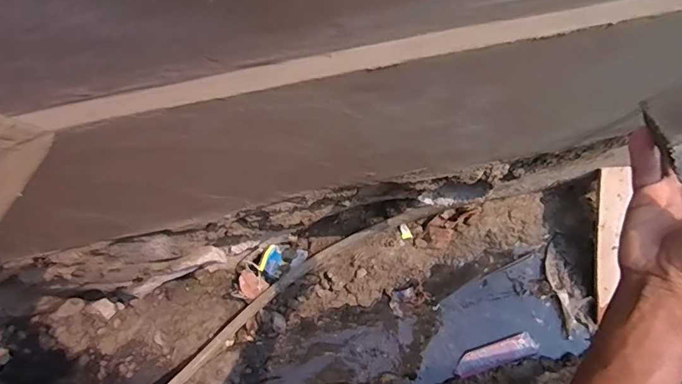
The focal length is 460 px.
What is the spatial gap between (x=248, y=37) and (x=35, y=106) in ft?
0.508

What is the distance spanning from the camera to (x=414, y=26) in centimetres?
33.2

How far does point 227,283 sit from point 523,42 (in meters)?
0.725

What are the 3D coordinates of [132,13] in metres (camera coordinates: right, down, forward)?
(-0.120, -0.102, 0.269)

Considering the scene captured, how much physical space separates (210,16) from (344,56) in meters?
0.097

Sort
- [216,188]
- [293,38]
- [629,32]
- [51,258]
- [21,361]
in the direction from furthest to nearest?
[21,361], [51,258], [216,188], [629,32], [293,38]

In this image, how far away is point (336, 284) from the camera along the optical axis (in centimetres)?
88.5

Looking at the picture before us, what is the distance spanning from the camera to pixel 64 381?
0.850 meters

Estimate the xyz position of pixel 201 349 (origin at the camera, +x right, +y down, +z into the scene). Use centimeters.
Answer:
(-25.8, 29.0, 84.2)

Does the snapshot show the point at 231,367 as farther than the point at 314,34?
Yes

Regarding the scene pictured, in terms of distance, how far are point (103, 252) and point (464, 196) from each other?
1.675 feet

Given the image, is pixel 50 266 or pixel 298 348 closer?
pixel 50 266

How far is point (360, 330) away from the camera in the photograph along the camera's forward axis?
0.890 meters

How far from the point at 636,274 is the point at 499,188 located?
1.777 feet

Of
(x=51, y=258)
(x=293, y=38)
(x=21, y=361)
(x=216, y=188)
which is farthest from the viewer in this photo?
(x=21, y=361)

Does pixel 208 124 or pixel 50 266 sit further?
pixel 50 266

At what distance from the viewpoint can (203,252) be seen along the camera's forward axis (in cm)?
65.7

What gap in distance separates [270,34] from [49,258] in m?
0.398

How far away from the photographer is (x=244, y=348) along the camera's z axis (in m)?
0.875

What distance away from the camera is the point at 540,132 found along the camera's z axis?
534 millimetres

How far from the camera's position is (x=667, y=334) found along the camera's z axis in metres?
0.315

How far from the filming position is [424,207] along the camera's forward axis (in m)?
0.878

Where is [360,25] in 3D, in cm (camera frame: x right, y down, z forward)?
(1.3, -11.4, 32.2)
